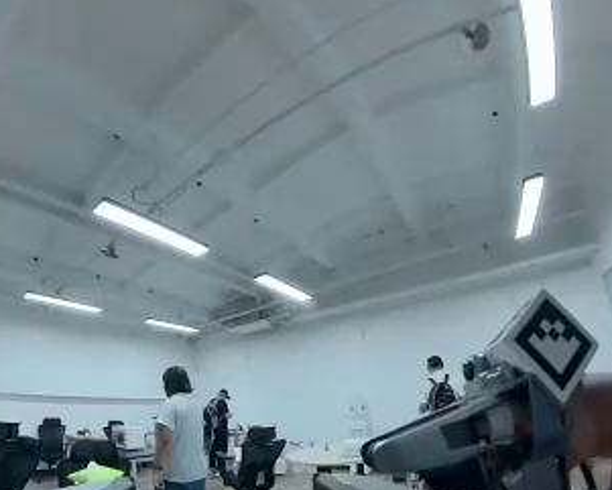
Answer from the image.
(1) Is the spot at pixel (x=9, y=129) in front of the spot at pixel (x=92, y=364), as seen from the camera? (yes/no)
Solution: yes
(2) Is the spot at pixel (x=76, y=360) in front of the spot at pixel (x=310, y=66), as seen from the camera? (yes/no)
Solution: no
(3) Is the spot at pixel (x=238, y=64) in front of the spot at pixel (x=346, y=259), as seen from the camera? (yes/no)
Solution: yes
(4) How far is the spot at pixel (x=352, y=120) from where the picture was taken?
Solution: roughly 308 centimeters
(5) Can you estimate how far the spot at pixel (x=76, y=360) is from the spot at pixel (x=352, y=120)?
Solution: roughly 574 centimeters
